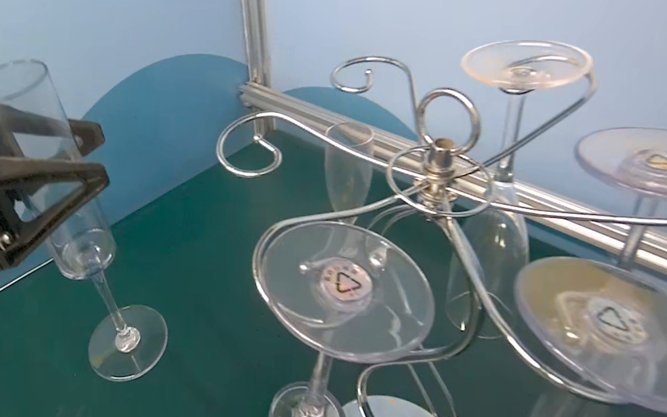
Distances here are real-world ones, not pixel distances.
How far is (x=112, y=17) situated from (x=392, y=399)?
0.652 metres

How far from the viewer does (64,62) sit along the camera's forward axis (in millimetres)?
663

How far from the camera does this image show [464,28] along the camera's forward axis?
27.06 inches

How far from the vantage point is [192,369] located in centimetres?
55.3

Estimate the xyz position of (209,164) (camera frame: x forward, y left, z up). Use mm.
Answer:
(976, 268, 90)

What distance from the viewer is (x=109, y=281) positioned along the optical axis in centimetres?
66.1

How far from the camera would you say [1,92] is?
243 millimetres

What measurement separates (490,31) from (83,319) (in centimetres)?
65.5

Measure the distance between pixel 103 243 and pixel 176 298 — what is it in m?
0.345

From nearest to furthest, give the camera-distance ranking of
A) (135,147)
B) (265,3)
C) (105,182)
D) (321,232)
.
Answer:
(321,232)
(105,182)
(135,147)
(265,3)

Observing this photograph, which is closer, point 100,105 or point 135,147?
point 100,105

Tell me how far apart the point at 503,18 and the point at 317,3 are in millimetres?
309

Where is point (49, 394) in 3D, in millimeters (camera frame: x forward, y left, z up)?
(513, 343, -212)

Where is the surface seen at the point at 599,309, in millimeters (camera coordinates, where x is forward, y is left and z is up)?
(206, -97, -36)

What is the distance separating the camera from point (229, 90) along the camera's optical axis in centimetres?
94.6

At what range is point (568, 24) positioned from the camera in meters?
0.614

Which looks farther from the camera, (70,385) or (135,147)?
(135,147)

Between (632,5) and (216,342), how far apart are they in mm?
576

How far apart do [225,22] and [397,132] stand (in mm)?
376

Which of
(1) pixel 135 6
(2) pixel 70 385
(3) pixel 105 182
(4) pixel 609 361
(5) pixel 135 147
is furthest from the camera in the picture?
(5) pixel 135 147

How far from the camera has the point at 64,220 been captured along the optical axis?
256mm

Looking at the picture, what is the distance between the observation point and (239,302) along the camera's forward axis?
63.9 cm

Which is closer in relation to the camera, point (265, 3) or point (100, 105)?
point (100, 105)
